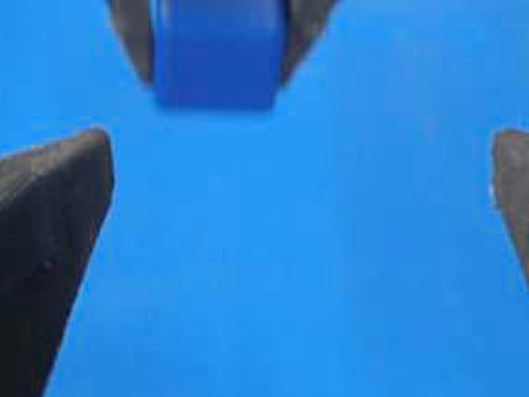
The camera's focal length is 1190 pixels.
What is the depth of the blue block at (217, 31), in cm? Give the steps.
True size ~ 3.0 cm
Edge pixels: (157, 29), (284, 34)
Size in the image = sqrt((284 - 157)**2 + (34 - 29)**2) = 127 px
Depth = focal length * true size / size in the image = 1190 * 3.0 / 127 = 28.1 cm
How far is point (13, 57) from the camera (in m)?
0.526
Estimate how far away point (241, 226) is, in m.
0.475
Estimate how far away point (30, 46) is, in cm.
53.2
